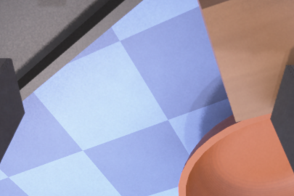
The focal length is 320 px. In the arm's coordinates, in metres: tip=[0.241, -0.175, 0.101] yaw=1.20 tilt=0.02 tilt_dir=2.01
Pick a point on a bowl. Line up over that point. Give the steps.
Bowl: at (246, 186)
Spot straight below the gripper: (148, 22)
Offset right in the image ≈ 0.048 m
Offset up in the image ≈ -0.082 m
Image right, in the arm's axes = (cos(yaw), sin(yaw)) = (cos(1.20), sin(1.20)) = (0.362, 0.932)
Image up, in the arm's axes = (-sin(yaw), cos(yaw)) = (-0.932, 0.362)
Move = offset right × image right + offset up × image up = 0.048 × (0.362, 0.932) + (-0.082) × (-0.932, 0.362) = (0.094, 0.015) m
Goal = tip + move = (0.241, -0.175) + (0.094, 0.015) = (0.335, -0.160) m
Length of the move = √(0.094² + 0.015²) = 0.095 m
Lined up already (within 0.02 m)? 0.095 ≥ 0.02, so no
